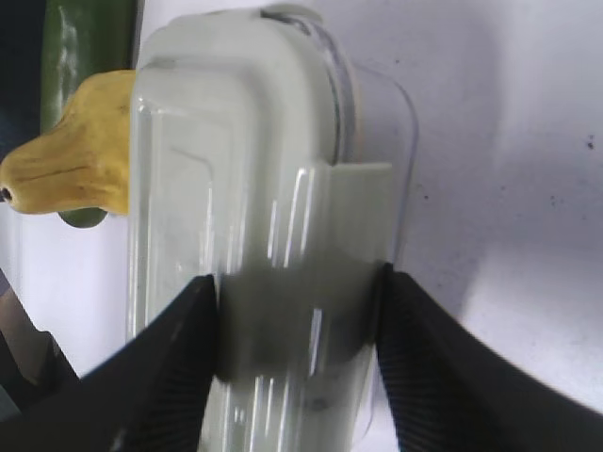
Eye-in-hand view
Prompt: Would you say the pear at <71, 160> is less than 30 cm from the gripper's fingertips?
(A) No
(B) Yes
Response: B

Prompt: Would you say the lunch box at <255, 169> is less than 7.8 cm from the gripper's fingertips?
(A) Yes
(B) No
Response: A

